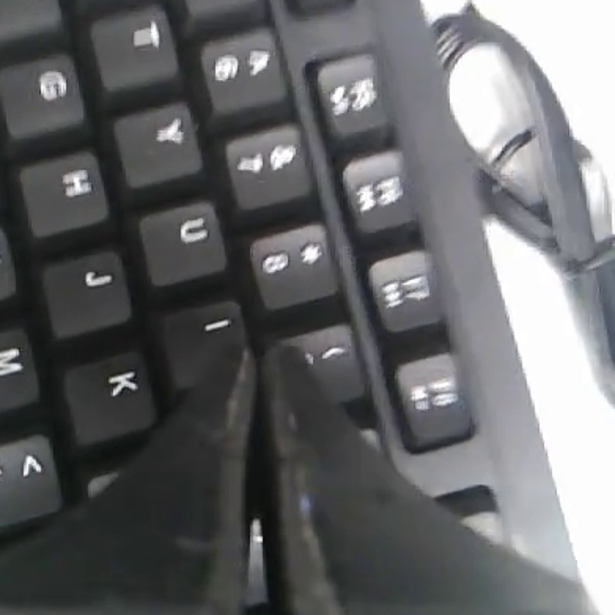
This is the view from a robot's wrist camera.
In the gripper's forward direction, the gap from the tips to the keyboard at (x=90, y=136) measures 4.2 cm.
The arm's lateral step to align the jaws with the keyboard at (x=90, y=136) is 3.1 cm to the left.
